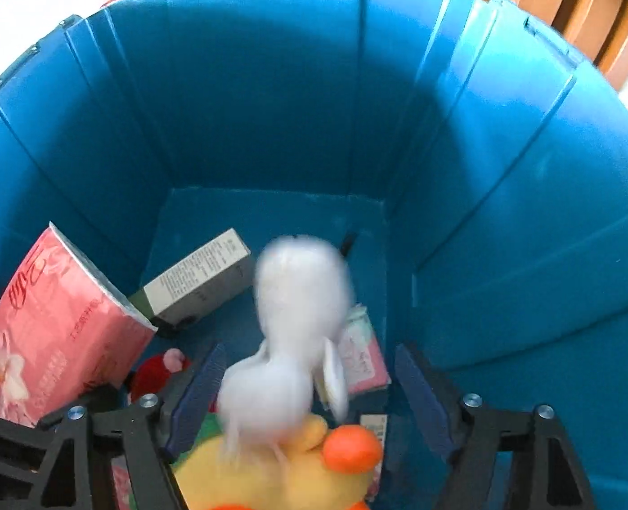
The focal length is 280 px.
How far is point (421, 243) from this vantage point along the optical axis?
0.776 feet

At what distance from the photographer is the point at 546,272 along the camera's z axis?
91 millimetres

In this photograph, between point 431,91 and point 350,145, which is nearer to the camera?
point 431,91

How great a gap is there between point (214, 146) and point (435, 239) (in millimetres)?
264

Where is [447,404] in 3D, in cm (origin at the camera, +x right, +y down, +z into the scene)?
(4.0, 4.5, 6.7)

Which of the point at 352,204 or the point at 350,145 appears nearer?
the point at 350,145

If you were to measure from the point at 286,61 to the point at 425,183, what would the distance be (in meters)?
0.173

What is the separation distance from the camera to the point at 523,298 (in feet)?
0.344

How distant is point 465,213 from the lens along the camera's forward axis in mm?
167

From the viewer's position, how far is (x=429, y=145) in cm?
22.5

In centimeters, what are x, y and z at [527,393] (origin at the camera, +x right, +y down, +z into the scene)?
(9.9, 6.2, 8.7)

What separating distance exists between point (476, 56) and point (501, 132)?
7.3 cm

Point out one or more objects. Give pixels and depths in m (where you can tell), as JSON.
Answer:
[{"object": "white plush toy", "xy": [298, 335]}, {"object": "small pink packet", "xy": [361, 358]}, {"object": "red plush", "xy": [154, 371], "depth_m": 0.204}, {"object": "grey-and-white carton", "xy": [199, 277], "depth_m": 0.244}]

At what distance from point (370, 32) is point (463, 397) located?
10.23 inches

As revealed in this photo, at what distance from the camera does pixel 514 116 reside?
110 mm

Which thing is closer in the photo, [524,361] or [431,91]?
[524,361]

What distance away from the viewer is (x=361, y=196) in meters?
0.367

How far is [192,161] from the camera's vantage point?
0.321 m
